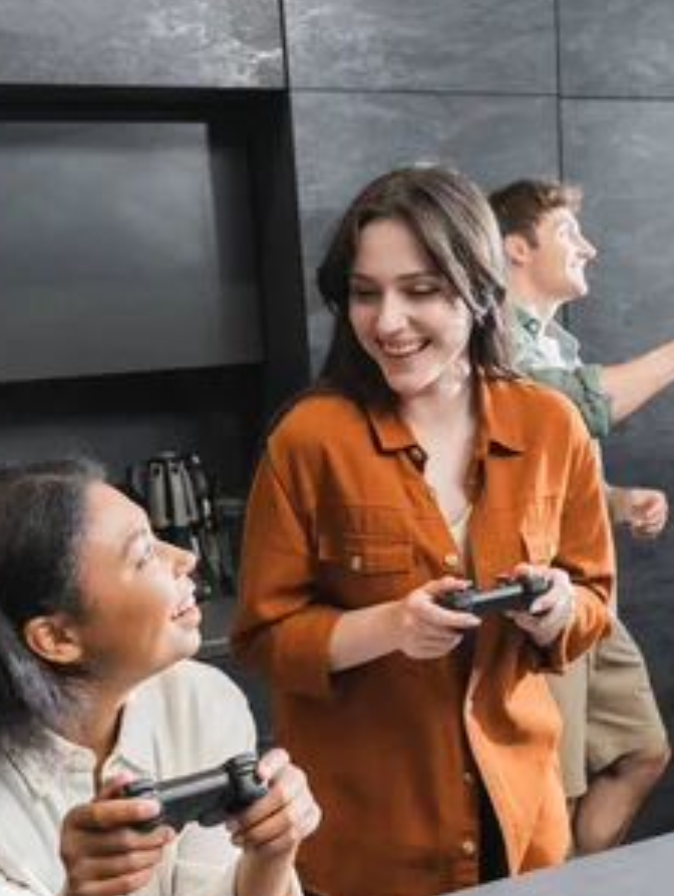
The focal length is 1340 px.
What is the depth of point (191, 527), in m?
3.234
